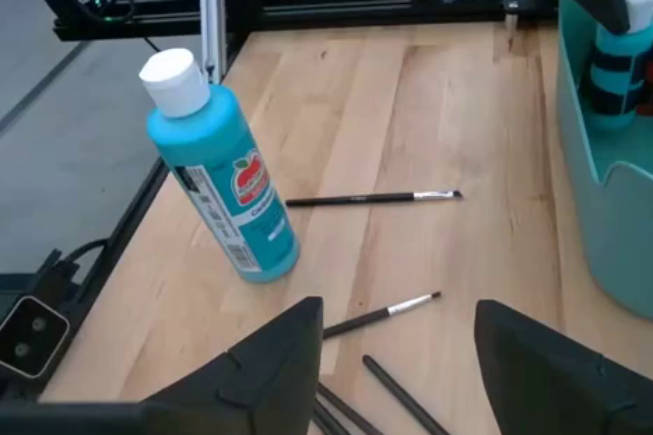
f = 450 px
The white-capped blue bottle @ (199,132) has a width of 5 cm.
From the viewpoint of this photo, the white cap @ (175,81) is 21 cm away.
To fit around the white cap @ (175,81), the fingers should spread 3 cm.
